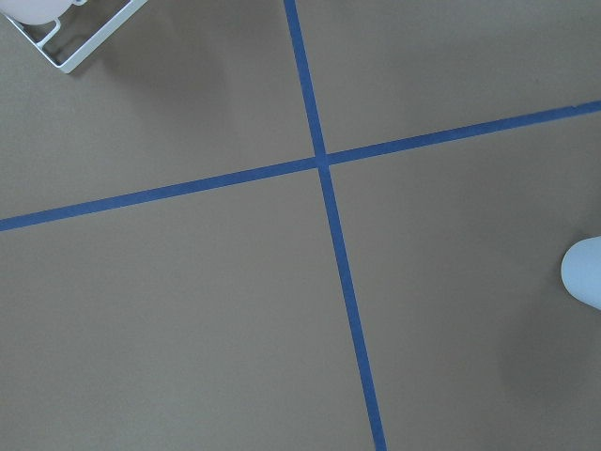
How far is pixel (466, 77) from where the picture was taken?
Somewhere near 39.1 centimetres.
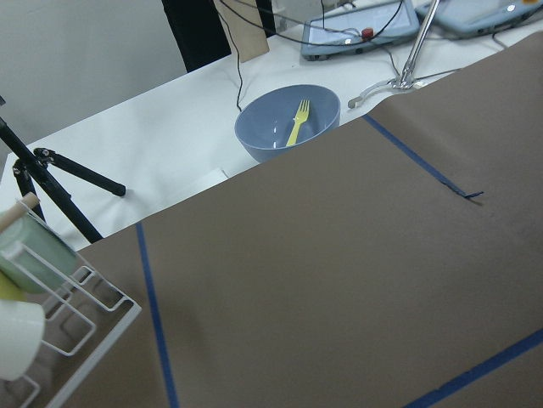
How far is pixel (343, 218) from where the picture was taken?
Somewhere near 50.1 centimetres.
